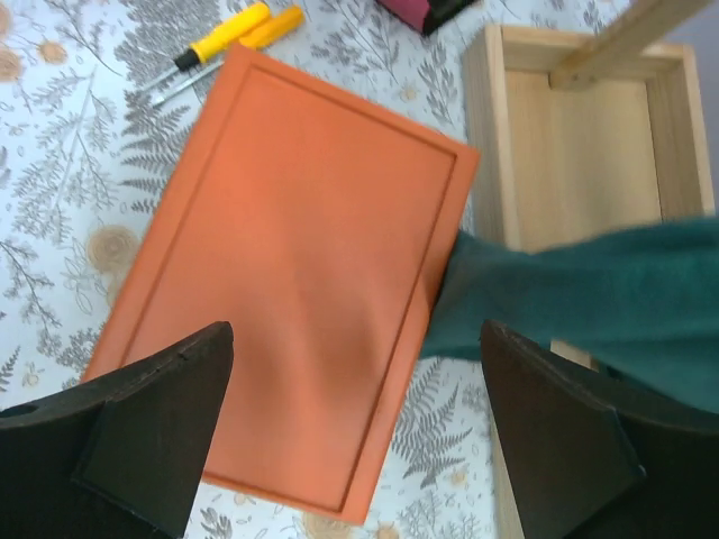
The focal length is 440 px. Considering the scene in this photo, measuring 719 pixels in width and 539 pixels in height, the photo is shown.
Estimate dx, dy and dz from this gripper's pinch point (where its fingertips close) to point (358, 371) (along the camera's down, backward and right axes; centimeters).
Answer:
(3.5, -9.8, 0.1)

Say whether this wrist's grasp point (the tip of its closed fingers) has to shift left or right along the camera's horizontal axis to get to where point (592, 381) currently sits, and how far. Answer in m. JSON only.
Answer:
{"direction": "right", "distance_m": 0.051}

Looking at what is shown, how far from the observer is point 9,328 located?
1.113 feet

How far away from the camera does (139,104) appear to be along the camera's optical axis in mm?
377

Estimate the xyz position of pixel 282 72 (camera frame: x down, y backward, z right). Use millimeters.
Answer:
(-116, -252, -44)

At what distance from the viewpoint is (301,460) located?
235mm

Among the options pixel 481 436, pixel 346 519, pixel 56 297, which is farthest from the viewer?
pixel 481 436

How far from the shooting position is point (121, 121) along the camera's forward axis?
372 mm

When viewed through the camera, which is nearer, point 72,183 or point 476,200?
point 72,183

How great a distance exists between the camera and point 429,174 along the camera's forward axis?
26.8 cm

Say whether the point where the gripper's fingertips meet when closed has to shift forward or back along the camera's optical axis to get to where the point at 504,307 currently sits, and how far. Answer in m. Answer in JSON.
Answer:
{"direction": "forward", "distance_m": 0.051}

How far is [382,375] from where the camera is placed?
0.250 m

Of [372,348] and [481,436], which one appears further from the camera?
[481,436]

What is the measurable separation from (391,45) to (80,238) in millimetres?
335

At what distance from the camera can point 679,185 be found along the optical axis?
17.81 inches

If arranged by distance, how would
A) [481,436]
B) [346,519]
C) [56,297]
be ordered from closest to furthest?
[346,519], [56,297], [481,436]

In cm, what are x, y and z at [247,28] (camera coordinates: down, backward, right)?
(-21.8, -38.9, -10.0)

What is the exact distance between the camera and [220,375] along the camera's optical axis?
5.40 inches

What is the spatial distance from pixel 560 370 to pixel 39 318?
1.264 ft

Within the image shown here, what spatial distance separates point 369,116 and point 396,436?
0.274m

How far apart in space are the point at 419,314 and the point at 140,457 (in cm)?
18.7

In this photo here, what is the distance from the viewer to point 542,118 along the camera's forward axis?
45.6cm

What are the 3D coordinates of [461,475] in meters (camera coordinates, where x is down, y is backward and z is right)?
(0.185, -0.404, 0.093)

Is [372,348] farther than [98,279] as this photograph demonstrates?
No

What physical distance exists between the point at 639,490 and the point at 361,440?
19.3 centimetres

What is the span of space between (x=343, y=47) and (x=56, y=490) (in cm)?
43.8

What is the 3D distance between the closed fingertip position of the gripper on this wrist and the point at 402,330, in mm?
108
